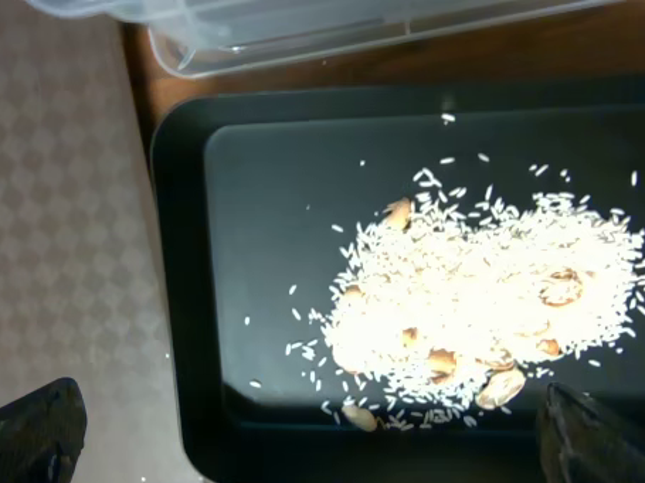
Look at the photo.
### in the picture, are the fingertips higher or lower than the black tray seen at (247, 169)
lower

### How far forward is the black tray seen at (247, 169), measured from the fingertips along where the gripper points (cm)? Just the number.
15.8

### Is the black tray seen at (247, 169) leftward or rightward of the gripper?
left

